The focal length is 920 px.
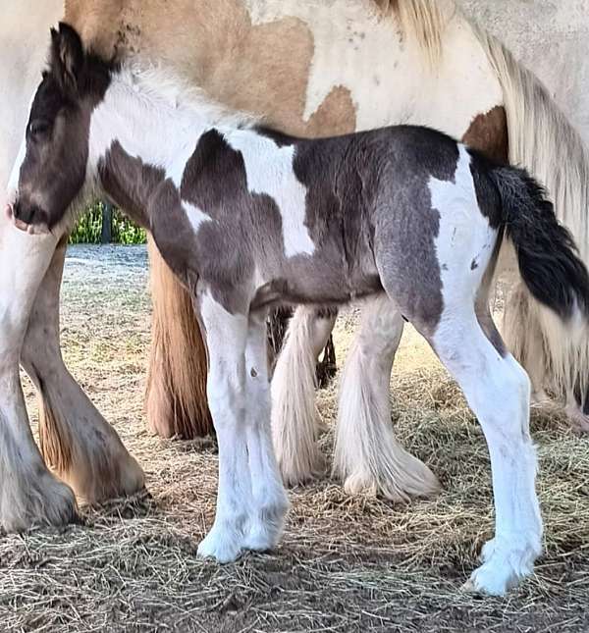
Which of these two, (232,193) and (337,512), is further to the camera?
(337,512)

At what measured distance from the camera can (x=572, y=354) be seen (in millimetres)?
3051

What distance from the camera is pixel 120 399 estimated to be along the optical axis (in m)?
4.57

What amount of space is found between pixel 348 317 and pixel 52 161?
4116mm

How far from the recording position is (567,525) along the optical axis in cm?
267

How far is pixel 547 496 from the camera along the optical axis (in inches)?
115

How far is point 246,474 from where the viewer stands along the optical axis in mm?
2490

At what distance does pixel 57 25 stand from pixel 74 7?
0.08m

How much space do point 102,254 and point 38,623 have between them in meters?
8.63

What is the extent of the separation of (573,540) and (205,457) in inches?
59.7

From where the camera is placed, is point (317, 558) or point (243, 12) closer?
point (317, 558)

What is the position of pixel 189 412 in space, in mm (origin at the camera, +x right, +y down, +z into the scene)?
(-432, 397, 3785)

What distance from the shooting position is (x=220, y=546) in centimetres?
243

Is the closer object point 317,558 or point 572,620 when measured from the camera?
point 572,620

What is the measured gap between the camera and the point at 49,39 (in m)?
2.87

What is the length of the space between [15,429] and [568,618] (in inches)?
68.1

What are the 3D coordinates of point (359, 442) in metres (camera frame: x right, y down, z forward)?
(0.22, 0.43, 3.13)

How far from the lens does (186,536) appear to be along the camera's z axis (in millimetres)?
2648

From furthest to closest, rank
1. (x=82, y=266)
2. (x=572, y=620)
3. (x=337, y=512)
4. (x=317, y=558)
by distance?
1. (x=82, y=266)
2. (x=337, y=512)
3. (x=317, y=558)
4. (x=572, y=620)

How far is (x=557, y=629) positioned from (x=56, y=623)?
1.15 m

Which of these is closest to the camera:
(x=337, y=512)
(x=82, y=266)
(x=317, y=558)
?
(x=317, y=558)

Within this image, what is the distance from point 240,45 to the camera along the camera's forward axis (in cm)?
301

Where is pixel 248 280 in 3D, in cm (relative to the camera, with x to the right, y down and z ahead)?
(-12, -9, 237)
